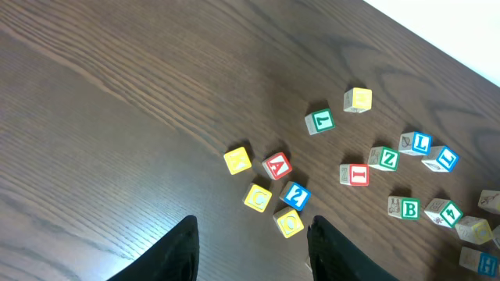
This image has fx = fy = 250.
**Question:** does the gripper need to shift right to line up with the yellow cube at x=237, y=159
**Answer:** No

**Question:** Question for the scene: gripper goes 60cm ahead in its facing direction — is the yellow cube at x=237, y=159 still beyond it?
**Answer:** No

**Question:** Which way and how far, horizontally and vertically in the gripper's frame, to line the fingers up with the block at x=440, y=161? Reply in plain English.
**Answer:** The in-plane displacement from the gripper axis to the block at x=440, y=161 amounts to 289mm right and 126mm down.

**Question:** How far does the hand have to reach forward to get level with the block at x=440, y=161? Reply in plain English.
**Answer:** For the fingertips to be even with the block at x=440, y=161, the arm must advance 263mm.

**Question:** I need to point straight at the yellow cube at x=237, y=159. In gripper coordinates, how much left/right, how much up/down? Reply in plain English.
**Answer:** The alignment correction needed for the yellow cube at x=237, y=159 in the tool frame is 20mm left and 105mm down.

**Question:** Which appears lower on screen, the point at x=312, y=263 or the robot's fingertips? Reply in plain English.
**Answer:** In the 2D image, the point at x=312, y=263 appears lower than the robot's fingertips.

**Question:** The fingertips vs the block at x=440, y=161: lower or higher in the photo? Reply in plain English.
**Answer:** The fingertips are lower in the photo.

